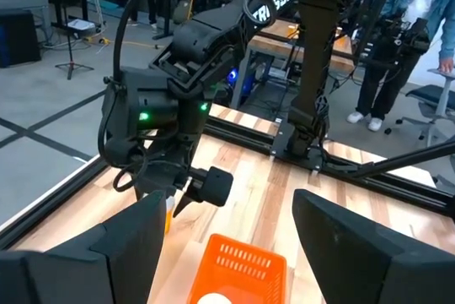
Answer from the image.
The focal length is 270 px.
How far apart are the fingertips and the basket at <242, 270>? ~34.1 cm
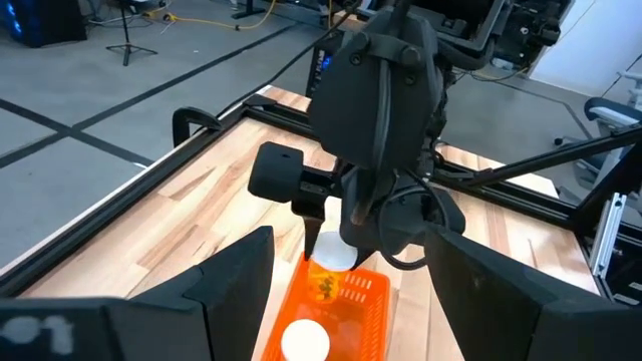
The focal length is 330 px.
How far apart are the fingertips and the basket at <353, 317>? ~33.1 cm
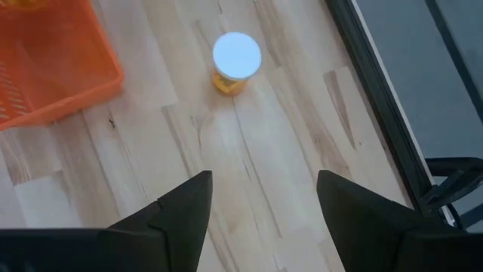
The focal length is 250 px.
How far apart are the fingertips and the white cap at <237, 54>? ~14.7 cm
